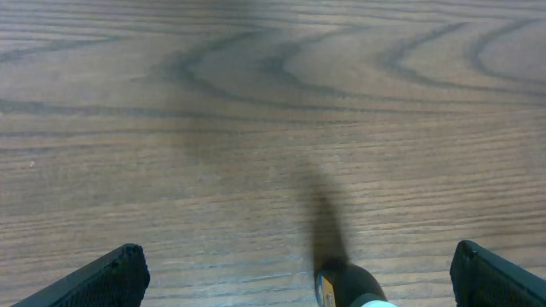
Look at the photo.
the spot at pixel x=544, y=246 depth from viewpoint:
283 millimetres.
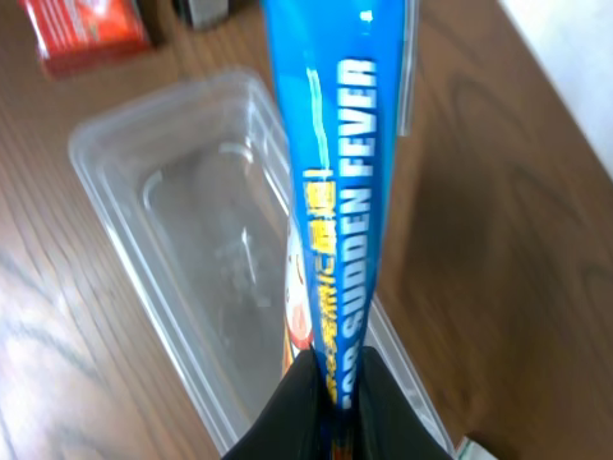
the spot at pixel x=605, y=383 depth from viewpoint:
406 millimetres.
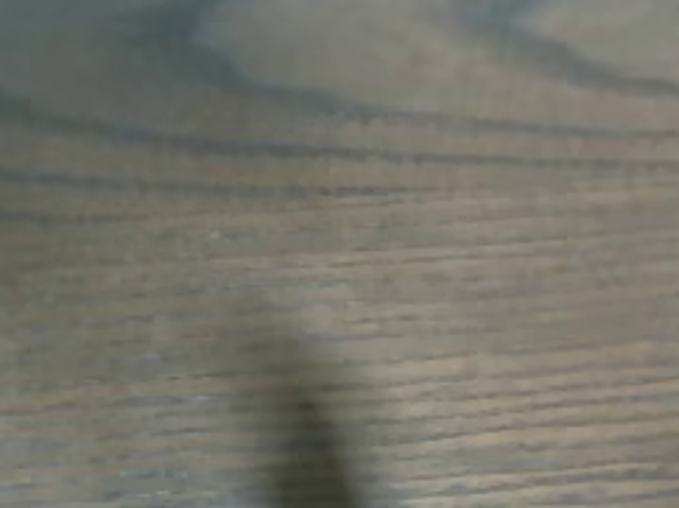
the spot at pixel x=420, y=4 depth from viewpoint:
320 millimetres.
